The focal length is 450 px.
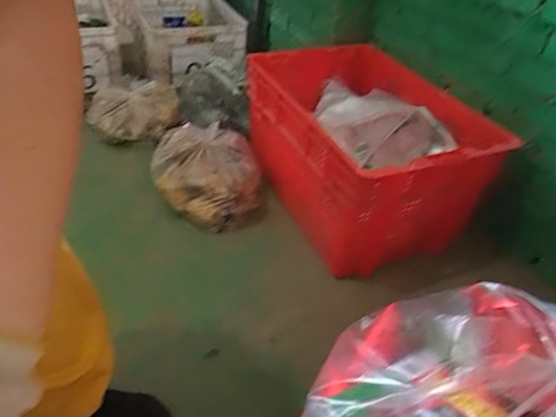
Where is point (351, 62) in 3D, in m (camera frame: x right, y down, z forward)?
(0.215, -0.433, 1.343)

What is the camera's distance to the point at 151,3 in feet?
6.53

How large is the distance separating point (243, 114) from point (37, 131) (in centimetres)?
116.9

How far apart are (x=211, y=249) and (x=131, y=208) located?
8.80 inches

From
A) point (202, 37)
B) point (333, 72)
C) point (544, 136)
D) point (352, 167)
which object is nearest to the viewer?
point (352, 167)

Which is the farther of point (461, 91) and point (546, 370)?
point (461, 91)

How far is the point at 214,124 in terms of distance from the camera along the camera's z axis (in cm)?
123.8

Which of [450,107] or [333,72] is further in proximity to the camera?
[333,72]

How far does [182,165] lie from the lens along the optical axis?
44.89 inches

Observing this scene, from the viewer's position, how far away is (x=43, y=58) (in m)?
0.23

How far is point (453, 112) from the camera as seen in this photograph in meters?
1.07

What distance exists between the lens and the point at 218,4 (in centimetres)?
179.0

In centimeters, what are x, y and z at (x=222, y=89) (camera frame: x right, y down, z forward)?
(-17.3, -36.9, 139.2)

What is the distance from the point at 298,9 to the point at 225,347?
1.07 meters

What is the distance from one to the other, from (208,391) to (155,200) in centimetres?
49.8

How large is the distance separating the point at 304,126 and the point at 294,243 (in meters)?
0.30

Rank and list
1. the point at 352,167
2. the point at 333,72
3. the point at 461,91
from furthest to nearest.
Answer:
the point at 333,72 > the point at 461,91 > the point at 352,167

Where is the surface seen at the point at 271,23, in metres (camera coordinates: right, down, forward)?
(-0.023, -0.667, 1.630)

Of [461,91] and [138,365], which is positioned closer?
[138,365]

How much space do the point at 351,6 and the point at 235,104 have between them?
1.417 ft

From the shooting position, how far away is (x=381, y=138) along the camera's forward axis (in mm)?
1113

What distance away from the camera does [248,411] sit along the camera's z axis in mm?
811

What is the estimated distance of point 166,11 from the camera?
195.5 centimetres
